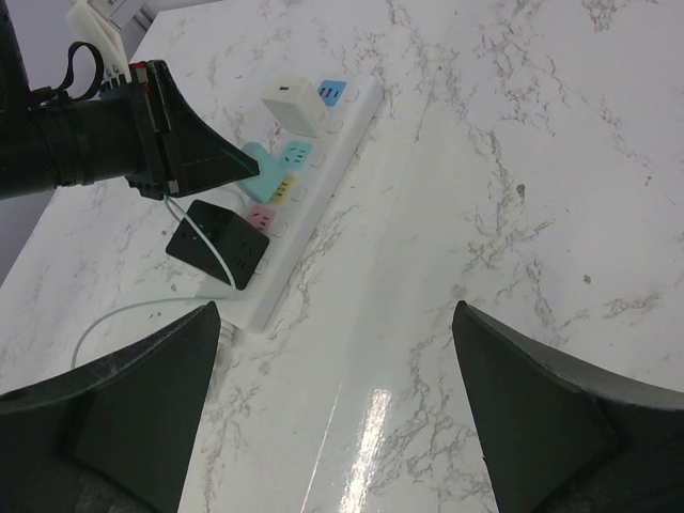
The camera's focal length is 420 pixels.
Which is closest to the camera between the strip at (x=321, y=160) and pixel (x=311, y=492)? pixel (x=311, y=492)
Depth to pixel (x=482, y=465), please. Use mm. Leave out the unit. 299
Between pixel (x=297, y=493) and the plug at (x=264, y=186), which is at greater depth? plug at (x=264, y=186)
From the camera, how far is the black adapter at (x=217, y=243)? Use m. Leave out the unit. 0.363
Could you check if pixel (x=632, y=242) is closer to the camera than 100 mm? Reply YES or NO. NO.
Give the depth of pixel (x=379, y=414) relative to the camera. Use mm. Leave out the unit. 341
